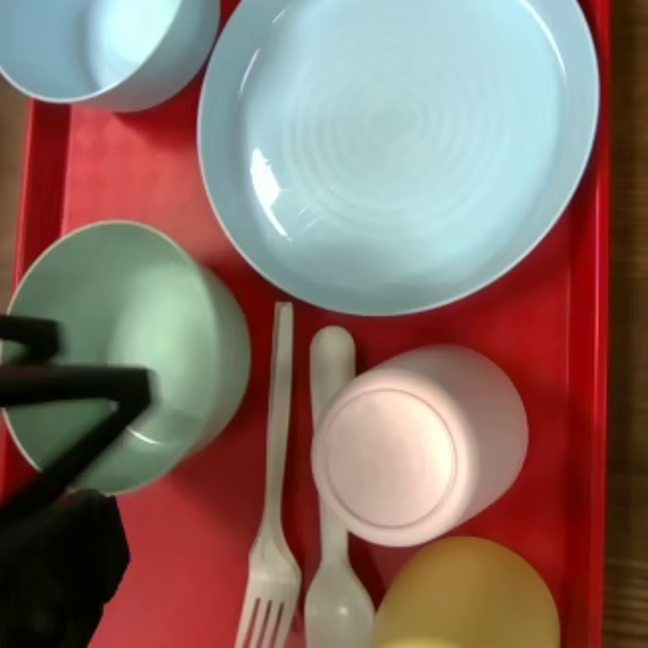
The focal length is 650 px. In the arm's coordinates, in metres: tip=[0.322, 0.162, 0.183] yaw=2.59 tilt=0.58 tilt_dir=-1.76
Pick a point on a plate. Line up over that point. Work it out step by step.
Plate: pixel (400, 92)
Where the gripper would land: (514, 423)
Offset right in the picture ≈ -0.054 m
Offset up in the picture ≈ 0.150 m
Picture right, in the arm's axes = (cos(yaw), sin(yaw)) = (cos(2.59), sin(2.59)) = (-0.852, 0.524)
Picture up, in the arm's axes = (-sin(yaw), cos(yaw)) = (-0.524, -0.852)
Move = offset right * picture right + offset up * picture up = -0.054 * (-0.852, 0.524) + 0.150 * (-0.524, -0.852) = (-0.033, -0.156) m
Goal = tip + move = (0.322, 0.162) + (-0.033, -0.156) = (0.289, 0.006) m
Distance to move = sqrt((-0.033)^2 + (-0.156)^2) = 0.159 m
Lined up already (within 0.02 m)? 0.159 >= 0.02, so no
